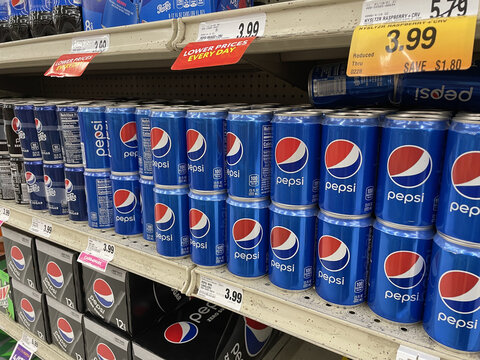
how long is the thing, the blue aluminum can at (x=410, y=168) 9.8 centimeters
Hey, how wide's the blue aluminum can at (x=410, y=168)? 5.5 centimeters
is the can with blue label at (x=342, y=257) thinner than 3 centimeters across no
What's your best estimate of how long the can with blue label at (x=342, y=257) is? 8.8 centimeters
